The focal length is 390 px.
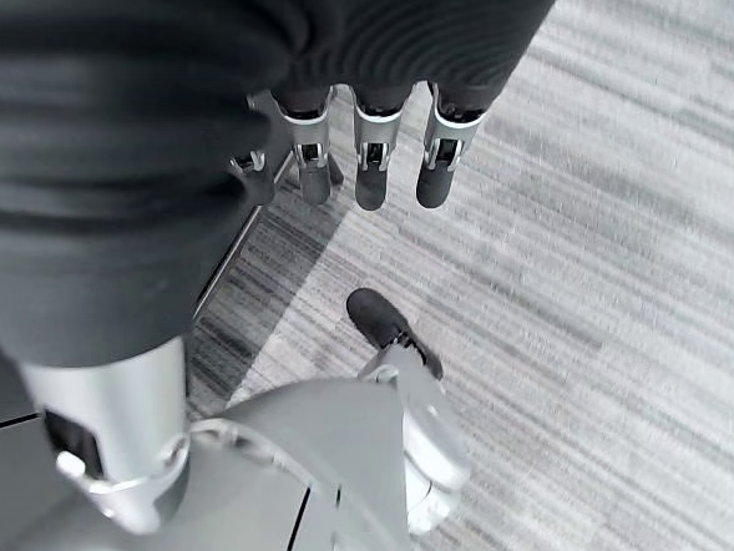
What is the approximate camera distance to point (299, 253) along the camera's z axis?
2.127 ft

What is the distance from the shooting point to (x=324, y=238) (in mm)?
643

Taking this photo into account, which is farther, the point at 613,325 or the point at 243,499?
the point at 613,325

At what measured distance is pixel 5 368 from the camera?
25.3 centimetres

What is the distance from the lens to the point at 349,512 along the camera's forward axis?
134 millimetres

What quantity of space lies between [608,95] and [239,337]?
65.8 cm

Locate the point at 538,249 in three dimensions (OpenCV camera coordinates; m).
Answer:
(0.241, -0.035, 0.573)

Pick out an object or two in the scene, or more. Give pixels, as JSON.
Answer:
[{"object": "striped grey floor", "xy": [610, 286]}]

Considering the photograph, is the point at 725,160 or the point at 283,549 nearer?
the point at 283,549

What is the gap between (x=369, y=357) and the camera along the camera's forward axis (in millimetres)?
605

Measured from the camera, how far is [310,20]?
0.07 meters

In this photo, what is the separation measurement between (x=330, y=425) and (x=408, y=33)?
0.462ft

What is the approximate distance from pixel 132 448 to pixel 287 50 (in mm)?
76

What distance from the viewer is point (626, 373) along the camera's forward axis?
21.03 inches

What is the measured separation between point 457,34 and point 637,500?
2.097 ft

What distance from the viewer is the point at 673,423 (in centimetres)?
51.9

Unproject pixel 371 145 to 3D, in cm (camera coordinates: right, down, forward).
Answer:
(0.2, -5.2, 16.2)

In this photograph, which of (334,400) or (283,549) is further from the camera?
(334,400)
